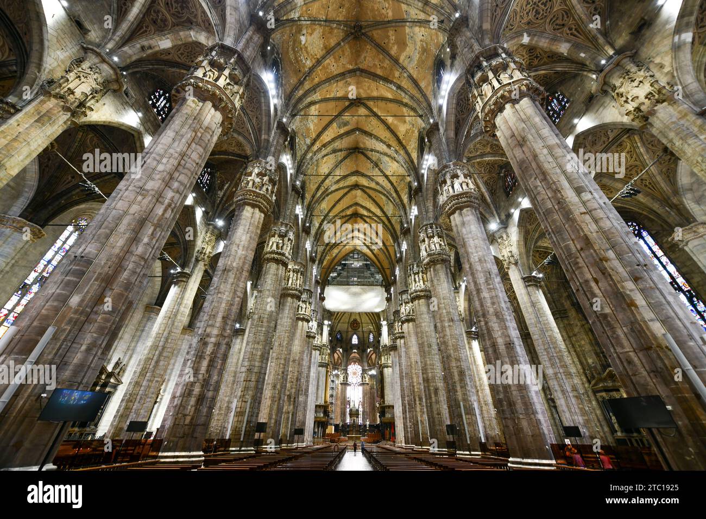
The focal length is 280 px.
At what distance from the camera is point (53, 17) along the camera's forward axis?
352 inches

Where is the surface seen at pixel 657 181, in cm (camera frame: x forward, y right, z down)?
(1156, 1258, -322)

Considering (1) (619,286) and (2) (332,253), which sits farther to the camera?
(2) (332,253)

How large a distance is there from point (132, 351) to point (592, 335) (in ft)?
90.4

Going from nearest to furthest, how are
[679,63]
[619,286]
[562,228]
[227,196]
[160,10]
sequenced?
1. [619,286]
2. [562,228]
3. [679,63]
4. [160,10]
5. [227,196]

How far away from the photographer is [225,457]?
6.98 m

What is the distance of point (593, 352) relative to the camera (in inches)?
660

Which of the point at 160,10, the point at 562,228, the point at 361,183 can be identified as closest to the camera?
the point at 562,228

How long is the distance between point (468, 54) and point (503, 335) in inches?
370

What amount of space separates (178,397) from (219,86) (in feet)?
27.0

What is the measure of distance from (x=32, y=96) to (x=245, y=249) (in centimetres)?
714

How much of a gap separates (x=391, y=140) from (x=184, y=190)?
16.5 metres

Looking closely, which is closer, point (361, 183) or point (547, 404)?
point (547, 404)

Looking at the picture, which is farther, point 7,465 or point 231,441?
point 231,441

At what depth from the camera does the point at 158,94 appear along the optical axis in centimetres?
1238

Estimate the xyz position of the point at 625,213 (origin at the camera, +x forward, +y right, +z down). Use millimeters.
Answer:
(14875, 14511, -2469)

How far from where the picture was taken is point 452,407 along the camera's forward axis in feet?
36.1

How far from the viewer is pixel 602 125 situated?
34.2 ft

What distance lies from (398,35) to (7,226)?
63.3 ft

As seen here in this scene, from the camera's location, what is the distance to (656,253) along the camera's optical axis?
1391 centimetres

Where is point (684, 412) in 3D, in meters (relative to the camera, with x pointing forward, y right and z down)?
(3.66, 4.33, 2.01)

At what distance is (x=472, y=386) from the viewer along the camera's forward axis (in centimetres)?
1087

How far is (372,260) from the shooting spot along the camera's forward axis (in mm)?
31781
